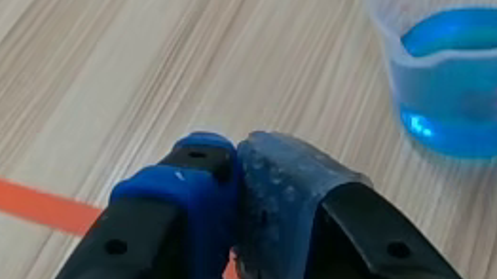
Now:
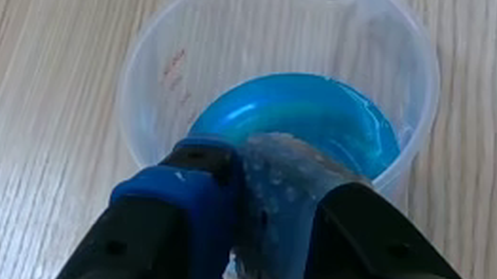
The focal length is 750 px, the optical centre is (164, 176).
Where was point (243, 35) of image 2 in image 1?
out of view
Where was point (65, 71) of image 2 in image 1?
[304, 6]
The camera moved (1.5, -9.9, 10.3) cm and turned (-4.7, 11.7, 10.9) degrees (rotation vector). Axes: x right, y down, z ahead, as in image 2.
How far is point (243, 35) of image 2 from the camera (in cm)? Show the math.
Match in image 1: out of view, so can't triangulate
Depth ≈ 26.0 cm
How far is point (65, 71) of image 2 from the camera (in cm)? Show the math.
Match in image 1: (304, 6)
Lens distortion: small
Without the rotation = (304, 6) rotated by (4.7, -11.7, -10.9) degrees = (111, -67)
Parallax in y = -67 - 71 = -138 px
Pixels from centre = -67 - 176 = -243 px
Depth = (focal length × move down - pixels from centre × move ahead) / parallax = (750 × (-9.9) - (-243) × 10.3) / (-138) = (-7425 - (-2502.9)) / (-138) = -4922.1 / (-138) = 35.7 cm
